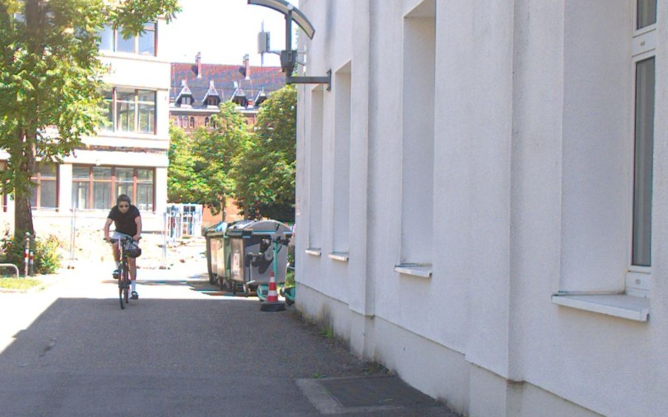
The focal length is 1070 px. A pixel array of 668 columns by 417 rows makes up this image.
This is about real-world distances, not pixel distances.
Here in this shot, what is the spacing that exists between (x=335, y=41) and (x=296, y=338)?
370 centimetres

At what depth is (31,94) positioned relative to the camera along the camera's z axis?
28038 mm

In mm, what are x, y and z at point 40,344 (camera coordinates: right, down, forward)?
(-3541, 1564, 12606)

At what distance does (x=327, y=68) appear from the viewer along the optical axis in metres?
14.4

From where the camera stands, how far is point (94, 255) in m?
44.4

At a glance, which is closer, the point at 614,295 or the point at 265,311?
the point at 614,295

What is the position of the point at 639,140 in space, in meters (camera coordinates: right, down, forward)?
(1.73, -0.36, 6.25)

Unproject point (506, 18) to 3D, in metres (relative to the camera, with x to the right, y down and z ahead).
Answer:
(1.10, -1.17, 7.02)

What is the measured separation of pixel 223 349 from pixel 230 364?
4.17 ft

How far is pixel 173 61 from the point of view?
60058 mm

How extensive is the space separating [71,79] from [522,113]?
66.2 ft

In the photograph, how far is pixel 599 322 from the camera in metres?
5.78

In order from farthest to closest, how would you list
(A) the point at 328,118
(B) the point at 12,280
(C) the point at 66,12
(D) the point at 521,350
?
(C) the point at 66,12
(B) the point at 12,280
(A) the point at 328,118
(D) the point at 521,350

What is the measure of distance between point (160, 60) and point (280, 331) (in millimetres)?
47433

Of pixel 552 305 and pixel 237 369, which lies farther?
pixel 237 369

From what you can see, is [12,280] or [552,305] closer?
[552,305]

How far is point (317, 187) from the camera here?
15.9 meters

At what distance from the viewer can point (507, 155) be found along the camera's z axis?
7.00m

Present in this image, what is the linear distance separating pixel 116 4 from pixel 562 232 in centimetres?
2145

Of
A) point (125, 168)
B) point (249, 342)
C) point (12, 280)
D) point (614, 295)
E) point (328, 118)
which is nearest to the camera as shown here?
point (614, 295)

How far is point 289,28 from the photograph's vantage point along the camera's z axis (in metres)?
14.0

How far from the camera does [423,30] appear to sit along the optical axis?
33.5 feet

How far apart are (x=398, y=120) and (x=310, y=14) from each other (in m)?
6.27
